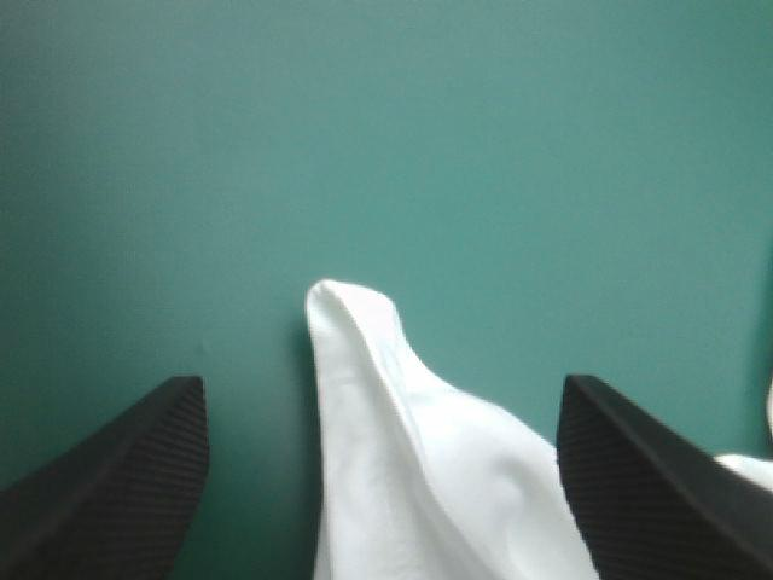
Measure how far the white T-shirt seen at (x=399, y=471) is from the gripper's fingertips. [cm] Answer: 4.3
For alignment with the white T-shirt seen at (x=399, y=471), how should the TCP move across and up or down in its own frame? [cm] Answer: right: 0.3; down: 3.5
